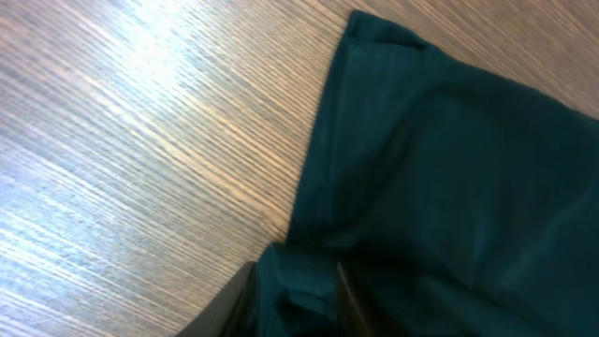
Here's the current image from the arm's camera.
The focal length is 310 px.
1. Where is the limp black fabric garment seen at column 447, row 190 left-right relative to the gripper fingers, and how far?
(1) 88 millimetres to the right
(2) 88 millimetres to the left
(1) 88 millimetres to the right
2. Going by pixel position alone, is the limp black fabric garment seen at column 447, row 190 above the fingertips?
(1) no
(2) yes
(2) yes
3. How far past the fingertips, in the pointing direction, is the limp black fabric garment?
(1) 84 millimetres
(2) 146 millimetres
(1) 84 millimetres
